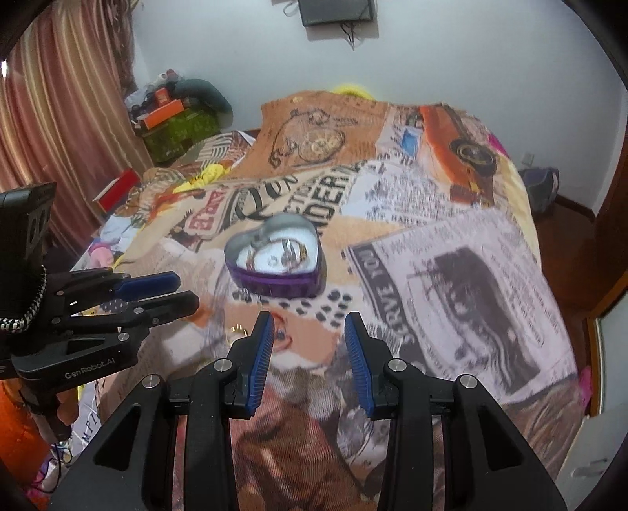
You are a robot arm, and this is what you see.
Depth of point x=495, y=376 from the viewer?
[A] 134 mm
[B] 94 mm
A
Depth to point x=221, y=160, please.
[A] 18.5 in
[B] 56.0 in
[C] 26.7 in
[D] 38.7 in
D
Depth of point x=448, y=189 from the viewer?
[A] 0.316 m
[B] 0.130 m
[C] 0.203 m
A
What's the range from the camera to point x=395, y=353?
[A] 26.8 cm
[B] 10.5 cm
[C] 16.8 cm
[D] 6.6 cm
C
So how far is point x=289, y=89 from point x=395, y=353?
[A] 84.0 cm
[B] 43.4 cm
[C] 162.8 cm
C
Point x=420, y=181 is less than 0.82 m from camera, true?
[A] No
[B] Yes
B
